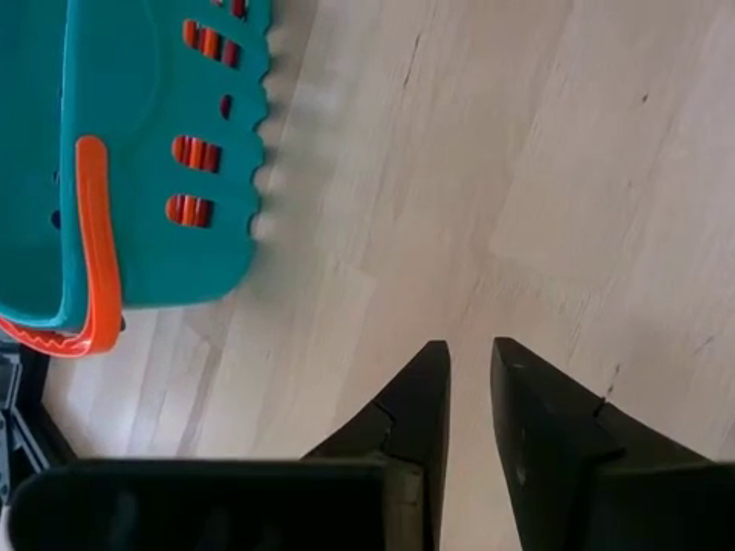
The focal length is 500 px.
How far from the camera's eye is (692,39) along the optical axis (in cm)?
14.4

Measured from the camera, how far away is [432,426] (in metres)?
0.067

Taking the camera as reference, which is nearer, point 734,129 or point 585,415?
point 585,415

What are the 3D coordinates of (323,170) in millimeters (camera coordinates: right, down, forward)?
(-21, -52, 251)

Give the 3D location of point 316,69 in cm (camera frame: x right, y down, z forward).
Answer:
(-2.6, -10.6, 25.8)

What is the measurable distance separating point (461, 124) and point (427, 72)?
31 millimetres

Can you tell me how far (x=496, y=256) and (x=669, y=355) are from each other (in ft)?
0.224

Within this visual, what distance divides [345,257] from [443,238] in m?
0.055

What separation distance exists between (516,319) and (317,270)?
0.355ft

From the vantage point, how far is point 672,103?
147mm

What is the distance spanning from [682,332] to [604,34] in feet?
0.339

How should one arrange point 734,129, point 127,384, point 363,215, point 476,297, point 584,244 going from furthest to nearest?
1. point 127,384
2. point 363,215
3. point 476,297
4. point 584,244
5. point 734,129

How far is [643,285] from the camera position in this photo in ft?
0.492

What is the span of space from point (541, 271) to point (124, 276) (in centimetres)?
16.6

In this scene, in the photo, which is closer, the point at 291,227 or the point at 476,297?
the point at 476,297

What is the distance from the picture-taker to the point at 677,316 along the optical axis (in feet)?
0.470

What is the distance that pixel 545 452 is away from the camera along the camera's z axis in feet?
0.222

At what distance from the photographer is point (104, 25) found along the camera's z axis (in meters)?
0.193

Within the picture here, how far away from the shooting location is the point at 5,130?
304 mm

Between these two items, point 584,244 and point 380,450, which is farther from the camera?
point 584,244

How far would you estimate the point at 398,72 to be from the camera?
222 millimetres

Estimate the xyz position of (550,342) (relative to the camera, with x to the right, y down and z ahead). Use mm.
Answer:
(65, 23, 169)

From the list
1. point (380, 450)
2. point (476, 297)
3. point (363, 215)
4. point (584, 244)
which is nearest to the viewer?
point (380, 450)
